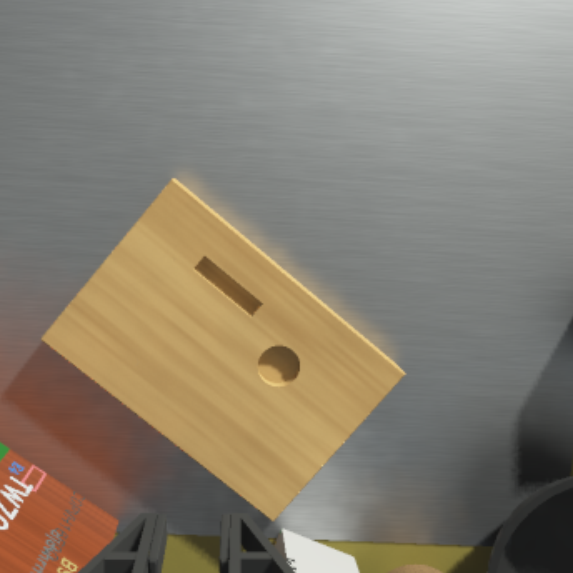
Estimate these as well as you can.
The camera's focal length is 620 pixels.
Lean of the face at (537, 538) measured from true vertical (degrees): 90 deg
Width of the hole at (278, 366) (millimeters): 17 millimeters
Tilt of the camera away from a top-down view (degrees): 11 deg
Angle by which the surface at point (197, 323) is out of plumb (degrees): 90 deg
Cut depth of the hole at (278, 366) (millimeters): 5 millimeters
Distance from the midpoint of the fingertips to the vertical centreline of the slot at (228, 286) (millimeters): 34 millimeters
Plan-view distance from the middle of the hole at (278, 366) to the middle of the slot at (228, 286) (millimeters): 37 millimeters
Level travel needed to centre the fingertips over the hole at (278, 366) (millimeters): 28 millimeters
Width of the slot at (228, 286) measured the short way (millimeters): 7 millimeters
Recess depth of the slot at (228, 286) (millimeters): 3 millimeters
